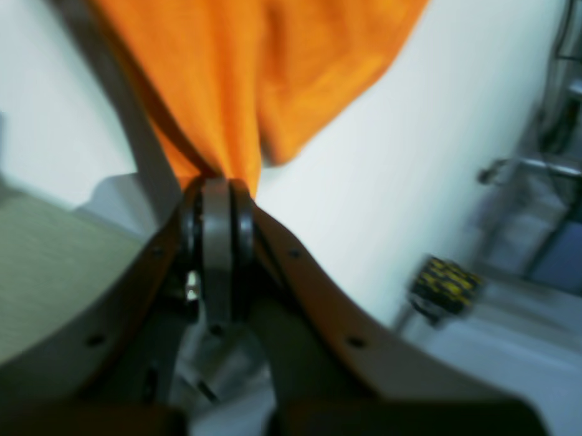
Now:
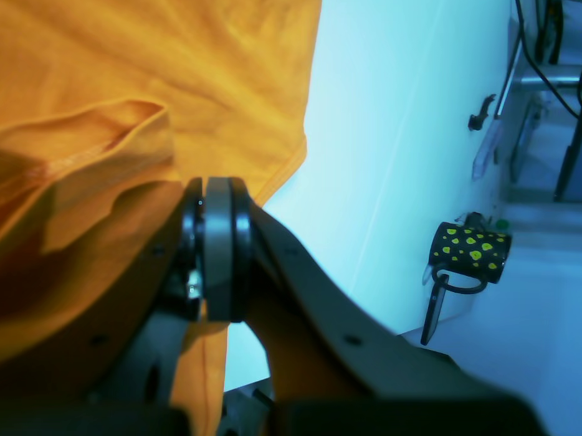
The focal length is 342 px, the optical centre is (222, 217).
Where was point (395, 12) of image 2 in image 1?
[473, 39]
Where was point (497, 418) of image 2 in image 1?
on the gripper
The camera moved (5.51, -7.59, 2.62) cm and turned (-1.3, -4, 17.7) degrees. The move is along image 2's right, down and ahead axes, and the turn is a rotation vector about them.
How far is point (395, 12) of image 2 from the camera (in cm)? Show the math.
Match in image 1: (473, 39)
Lens distortion: small
With the camera's turn undone = (473, 39) rotated by (1.3, 4, -17.7) degrees = (442, -57)
Shift in y = -57 - 12 = -69 px
Pixels from centre = -57 - 217 = -274 px
Depth = (focal length × move down - pixels from centre × move ahead) / shift = (342 × (-7.59) - (-274) × 2.62) / (-69) = (-2595.78 - (-717.88)) / (-69) = -1877.9 / (-69) = 27.2 cm
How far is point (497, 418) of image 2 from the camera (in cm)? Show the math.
Match in image 1: it moves with the camera, so can't triangulate
Estimated depth ≈ 3.7 cm
